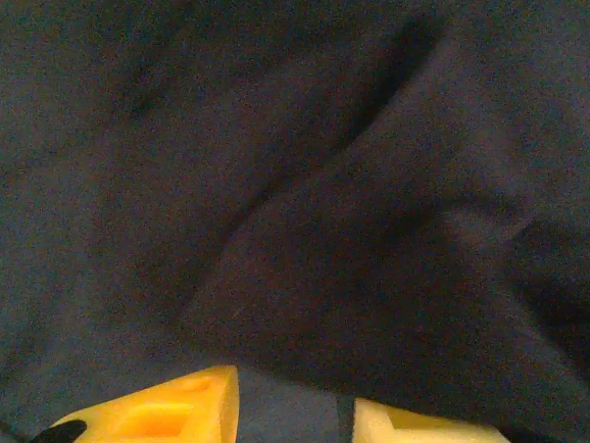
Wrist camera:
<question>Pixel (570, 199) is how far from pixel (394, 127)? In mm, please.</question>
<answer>55mm</answer>
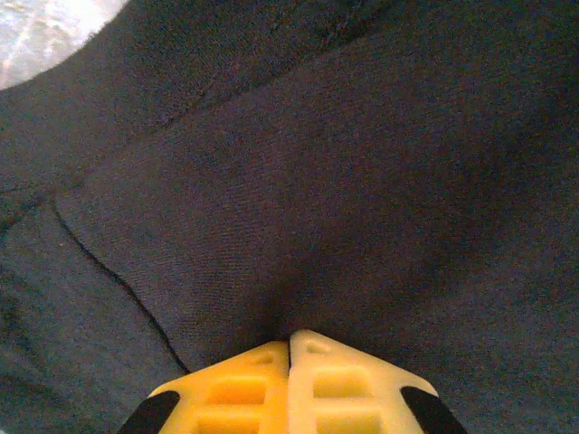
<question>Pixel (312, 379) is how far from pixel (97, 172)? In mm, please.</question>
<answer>69mm</answer>
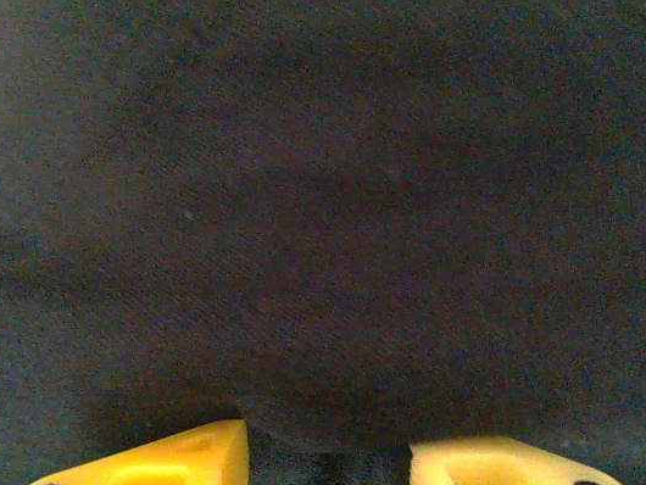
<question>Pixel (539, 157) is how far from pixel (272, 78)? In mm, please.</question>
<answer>48mm</answer>
